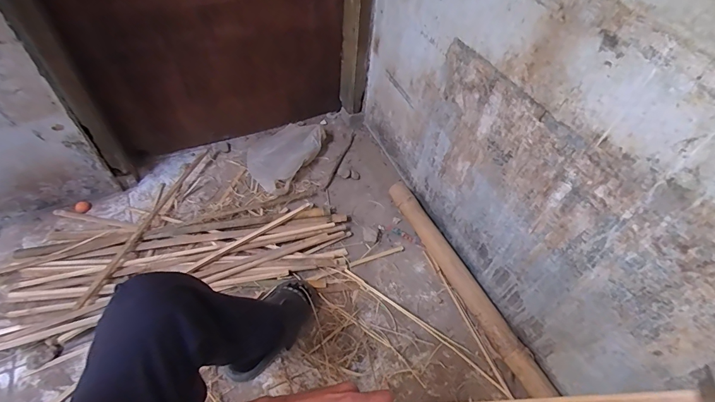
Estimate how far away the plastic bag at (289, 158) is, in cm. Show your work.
Edge pixels: (319, 123), (265, 191)
Physical span ≈ 32.0 cm
Span in the image = √((319 - 265)² + (191 - 123)²) = 87 px
Focal length ≈ 380 px
Distance from the camera = focal length × physical span / span in the image = 380 × 32.0 / 87 = 139.8 cm
